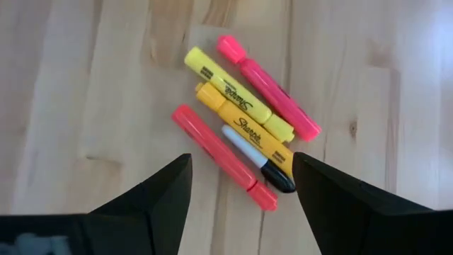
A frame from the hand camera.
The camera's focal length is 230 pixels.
Turn this picture upside down. Is the pink marker at (307, 128) then on the right or left of the yellow marker at (197, 59)?
left
From the wrist camera's view, which side of the pink marker at (307, 128) faces away from the gripper: left or right?
right
